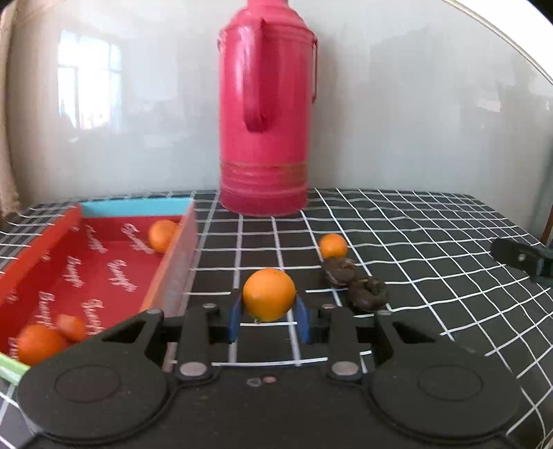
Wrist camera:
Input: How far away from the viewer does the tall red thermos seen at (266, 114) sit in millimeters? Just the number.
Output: 318
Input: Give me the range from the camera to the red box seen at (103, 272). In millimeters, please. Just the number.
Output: 245
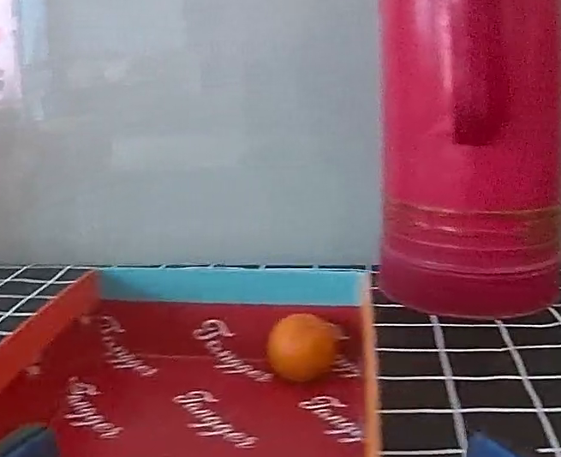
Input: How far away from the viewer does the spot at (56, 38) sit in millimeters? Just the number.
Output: 598
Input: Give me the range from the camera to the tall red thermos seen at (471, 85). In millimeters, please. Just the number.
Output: 386
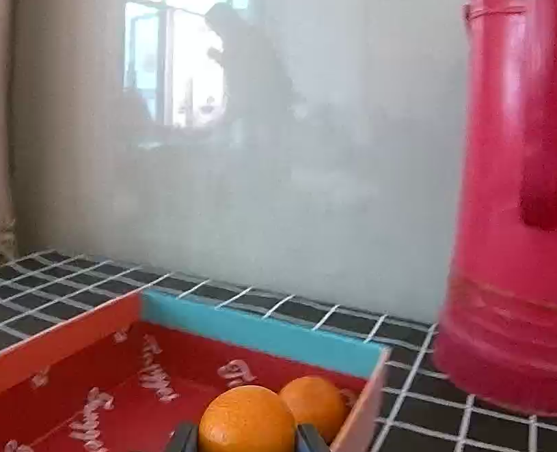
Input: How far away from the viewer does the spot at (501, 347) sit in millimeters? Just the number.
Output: 318
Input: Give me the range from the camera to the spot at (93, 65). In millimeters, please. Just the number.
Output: 619
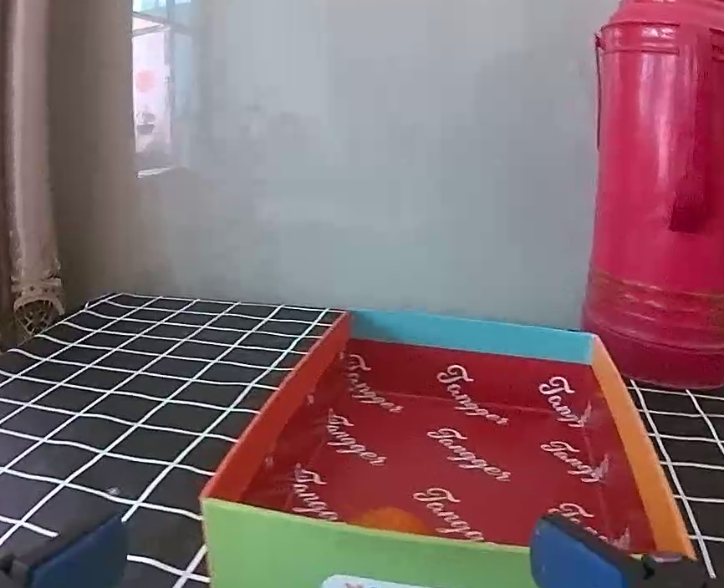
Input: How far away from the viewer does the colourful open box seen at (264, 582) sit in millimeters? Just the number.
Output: 198
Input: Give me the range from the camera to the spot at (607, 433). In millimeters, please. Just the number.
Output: 319
